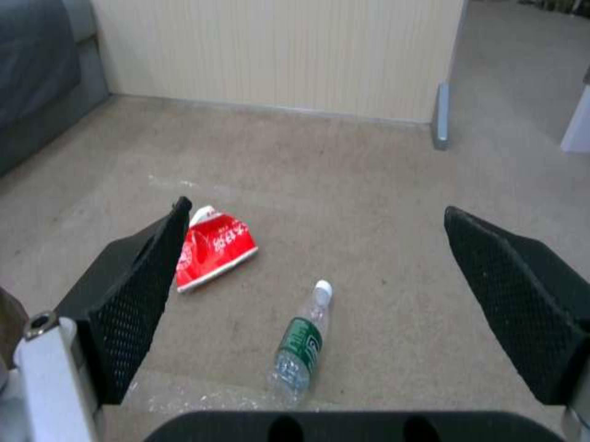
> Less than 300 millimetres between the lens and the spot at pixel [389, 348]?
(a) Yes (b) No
(b)
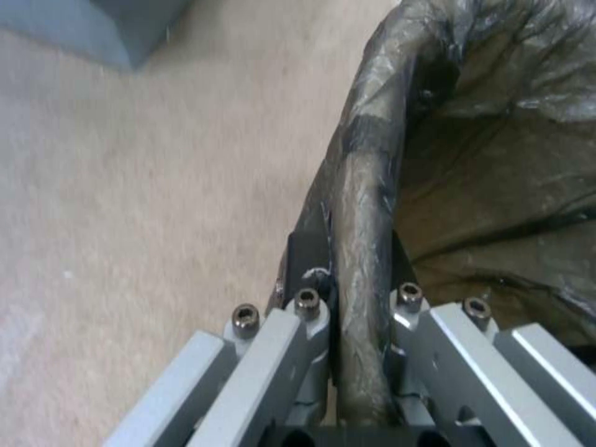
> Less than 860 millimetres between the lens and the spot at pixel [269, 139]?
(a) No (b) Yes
(b)
